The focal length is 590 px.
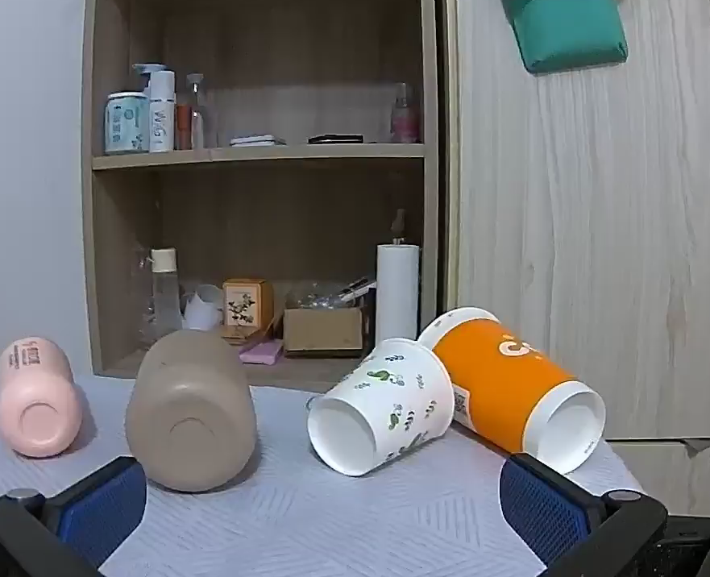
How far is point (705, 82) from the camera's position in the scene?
25.36 inches

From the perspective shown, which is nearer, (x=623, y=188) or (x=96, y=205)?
(x=623, y=188)

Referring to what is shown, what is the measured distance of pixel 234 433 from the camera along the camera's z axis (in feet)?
1.04

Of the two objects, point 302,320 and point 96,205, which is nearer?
point 96,205

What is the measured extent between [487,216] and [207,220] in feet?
1.85

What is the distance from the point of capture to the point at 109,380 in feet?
1.70

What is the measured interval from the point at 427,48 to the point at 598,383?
1.569 ft

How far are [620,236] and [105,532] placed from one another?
0.70 metres

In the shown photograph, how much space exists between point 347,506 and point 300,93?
2.794 feet

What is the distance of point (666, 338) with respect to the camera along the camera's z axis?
697mm

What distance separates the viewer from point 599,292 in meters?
0.70

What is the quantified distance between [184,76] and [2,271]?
64.2 cm

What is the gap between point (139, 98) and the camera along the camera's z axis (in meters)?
0.80

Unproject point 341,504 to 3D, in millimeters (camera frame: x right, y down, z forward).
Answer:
(-7, 119, 318)

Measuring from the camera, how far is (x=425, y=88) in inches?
29.09

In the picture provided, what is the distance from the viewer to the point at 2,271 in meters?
1.21

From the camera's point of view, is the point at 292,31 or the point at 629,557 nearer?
the point at 629,557

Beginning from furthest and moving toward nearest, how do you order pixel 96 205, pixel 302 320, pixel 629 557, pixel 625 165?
pixel 302 320 → pixel 96 205 → pixel 625 165 → pixel 629 557

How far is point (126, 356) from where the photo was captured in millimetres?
908

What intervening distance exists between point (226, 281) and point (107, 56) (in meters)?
0.46

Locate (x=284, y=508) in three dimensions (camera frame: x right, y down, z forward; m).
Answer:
(-0.038, 0.121, 0.313)

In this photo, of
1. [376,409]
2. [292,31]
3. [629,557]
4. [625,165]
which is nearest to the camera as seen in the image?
[629,557]

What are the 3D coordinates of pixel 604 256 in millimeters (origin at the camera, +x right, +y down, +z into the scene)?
(304, -42, 690)
